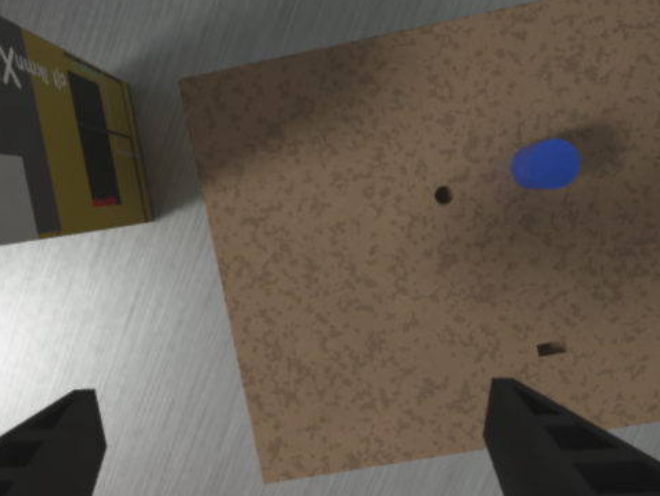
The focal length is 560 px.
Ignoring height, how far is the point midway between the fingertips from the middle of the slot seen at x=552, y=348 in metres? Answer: Roughly 0.078 meters.
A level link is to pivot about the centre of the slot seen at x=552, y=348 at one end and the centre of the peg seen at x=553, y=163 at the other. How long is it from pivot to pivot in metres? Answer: Roughly 0.059 meters.
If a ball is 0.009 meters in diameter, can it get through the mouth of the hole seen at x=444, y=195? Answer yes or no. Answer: No.
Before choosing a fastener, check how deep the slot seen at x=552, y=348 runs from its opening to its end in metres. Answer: Roughly 0.006 meters.
